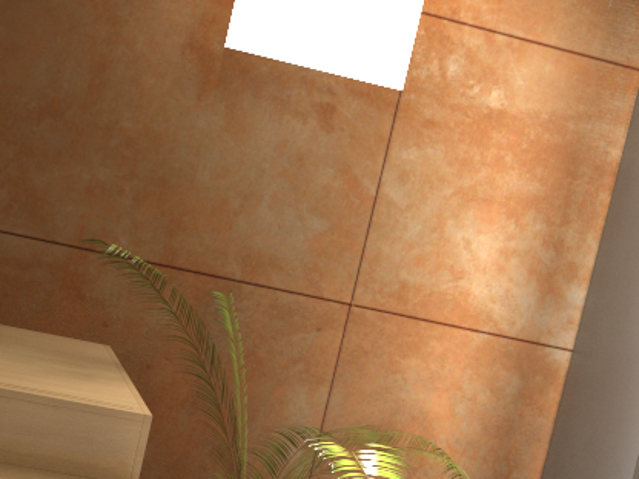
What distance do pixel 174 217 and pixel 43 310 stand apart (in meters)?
0.50

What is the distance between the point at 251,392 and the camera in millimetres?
4415

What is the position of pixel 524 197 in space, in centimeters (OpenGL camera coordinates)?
(68, 14, -459)

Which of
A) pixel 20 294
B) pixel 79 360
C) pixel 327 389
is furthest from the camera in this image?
pixel 327 389

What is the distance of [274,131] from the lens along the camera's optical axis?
14.3 ft

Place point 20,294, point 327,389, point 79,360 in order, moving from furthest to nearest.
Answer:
point 327,389 > point 20,294 > point 79,360

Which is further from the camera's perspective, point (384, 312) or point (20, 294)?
point (384, 312)

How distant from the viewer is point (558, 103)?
15.0 feet

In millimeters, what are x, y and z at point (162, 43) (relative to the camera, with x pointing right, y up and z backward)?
(-490, 608, -4234)

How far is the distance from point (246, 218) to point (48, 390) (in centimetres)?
120

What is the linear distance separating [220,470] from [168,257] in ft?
2.38

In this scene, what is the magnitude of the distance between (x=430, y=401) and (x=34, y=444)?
1.70m

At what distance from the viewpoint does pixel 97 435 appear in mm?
3290

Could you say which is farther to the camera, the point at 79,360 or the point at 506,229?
the point at 506,229

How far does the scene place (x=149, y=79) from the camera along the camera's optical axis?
4235 mm

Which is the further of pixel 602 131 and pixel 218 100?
pixel 602 131

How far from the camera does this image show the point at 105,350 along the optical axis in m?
4.16

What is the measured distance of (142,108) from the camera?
13.9ft

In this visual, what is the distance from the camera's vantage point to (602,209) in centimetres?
467

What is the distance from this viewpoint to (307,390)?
446cm

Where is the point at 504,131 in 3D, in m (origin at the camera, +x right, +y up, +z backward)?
(0.61, 0.36, -4.55)

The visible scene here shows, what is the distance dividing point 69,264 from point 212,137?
603 mm

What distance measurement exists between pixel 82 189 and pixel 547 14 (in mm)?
1630
